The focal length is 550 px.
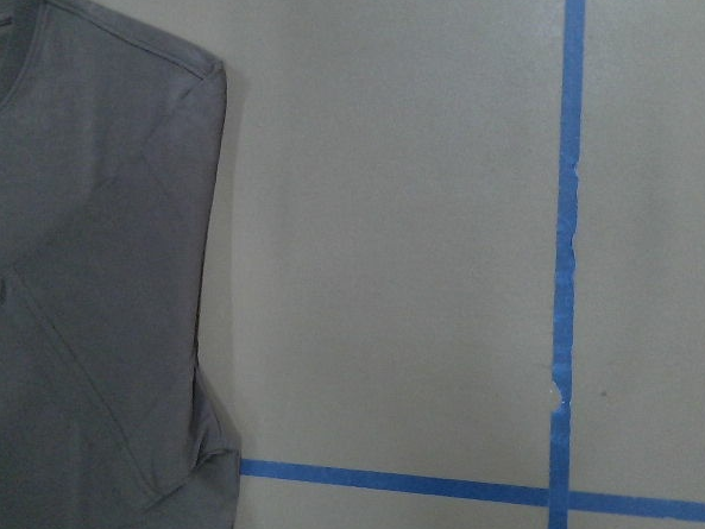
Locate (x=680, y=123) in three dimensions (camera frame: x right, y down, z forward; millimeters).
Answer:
(167, -72, 278)

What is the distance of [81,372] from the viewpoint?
343 mm

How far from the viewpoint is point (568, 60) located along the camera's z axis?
0.952 feet

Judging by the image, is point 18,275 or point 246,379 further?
point 18,275

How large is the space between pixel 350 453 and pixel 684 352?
18.4cm

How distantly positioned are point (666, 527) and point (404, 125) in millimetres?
251

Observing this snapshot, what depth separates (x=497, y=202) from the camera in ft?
0.973

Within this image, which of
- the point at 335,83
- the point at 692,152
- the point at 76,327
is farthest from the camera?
the point at 76,327

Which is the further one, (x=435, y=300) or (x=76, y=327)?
(x=76, y=327)

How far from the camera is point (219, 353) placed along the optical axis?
12.96 inches

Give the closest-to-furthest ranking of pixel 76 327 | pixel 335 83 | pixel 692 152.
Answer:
pixel 692 152 → pixel 335 83 → pixel 76 327

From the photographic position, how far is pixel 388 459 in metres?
0.306

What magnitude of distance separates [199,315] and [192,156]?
96mm

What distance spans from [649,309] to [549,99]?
12.2 cm

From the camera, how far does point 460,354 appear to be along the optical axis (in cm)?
29.9

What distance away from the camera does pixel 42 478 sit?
34.9 centimetres

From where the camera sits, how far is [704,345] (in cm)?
27.3

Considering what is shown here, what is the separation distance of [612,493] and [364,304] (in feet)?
0.533

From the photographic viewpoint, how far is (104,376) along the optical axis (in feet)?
1.111

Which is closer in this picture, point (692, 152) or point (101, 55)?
point (692, 152)

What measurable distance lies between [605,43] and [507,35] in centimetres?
5.1

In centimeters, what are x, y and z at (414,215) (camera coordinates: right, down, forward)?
(3.4, -2.7, 30.6)

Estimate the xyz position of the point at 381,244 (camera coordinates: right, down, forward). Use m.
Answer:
(0.016, -0.011, 0.310)
